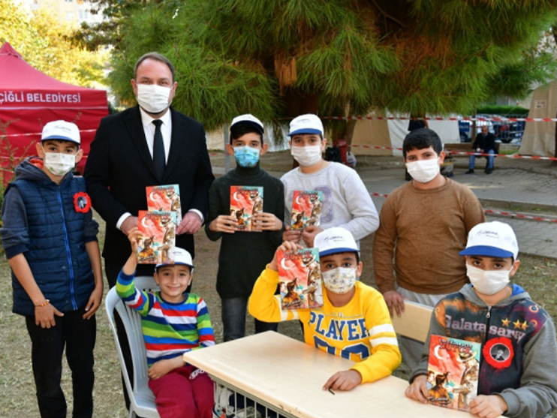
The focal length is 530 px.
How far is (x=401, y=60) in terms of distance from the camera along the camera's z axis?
19.1 ft

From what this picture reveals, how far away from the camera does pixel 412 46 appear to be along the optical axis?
5.86 meters

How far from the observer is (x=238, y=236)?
3275mm

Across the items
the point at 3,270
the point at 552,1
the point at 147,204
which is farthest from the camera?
the point at 3,270

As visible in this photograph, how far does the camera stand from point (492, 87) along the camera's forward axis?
1386 cm

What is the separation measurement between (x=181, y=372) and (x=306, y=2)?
11.9 ft

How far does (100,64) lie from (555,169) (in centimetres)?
3265

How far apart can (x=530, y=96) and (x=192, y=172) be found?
21669mm

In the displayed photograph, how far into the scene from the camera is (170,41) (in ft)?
20.7

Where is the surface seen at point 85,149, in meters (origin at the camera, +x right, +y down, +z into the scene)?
(-4.81, -1.48, 13.24)

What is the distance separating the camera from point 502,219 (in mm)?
9694

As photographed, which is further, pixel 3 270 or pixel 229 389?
pixel 3 270

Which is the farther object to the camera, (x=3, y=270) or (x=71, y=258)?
(x=3, y=270)

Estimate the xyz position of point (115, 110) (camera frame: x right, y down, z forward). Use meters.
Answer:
(-6.57, -3.97, 21.52)

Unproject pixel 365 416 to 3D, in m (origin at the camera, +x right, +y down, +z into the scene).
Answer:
(0.31, 0.74, 1.89)

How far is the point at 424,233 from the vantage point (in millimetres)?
3148

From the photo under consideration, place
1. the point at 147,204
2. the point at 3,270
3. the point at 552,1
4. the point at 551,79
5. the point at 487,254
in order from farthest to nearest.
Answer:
the point at 551,79 → the point at 3,270 → the point at 552,1 → the point at 147,204 → the point at 487,254

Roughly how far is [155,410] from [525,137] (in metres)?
18.3

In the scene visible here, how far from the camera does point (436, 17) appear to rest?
18.1 ft

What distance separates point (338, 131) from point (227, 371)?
6.40 metres

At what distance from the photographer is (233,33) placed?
570 centimetres

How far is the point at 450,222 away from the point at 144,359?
1975mm
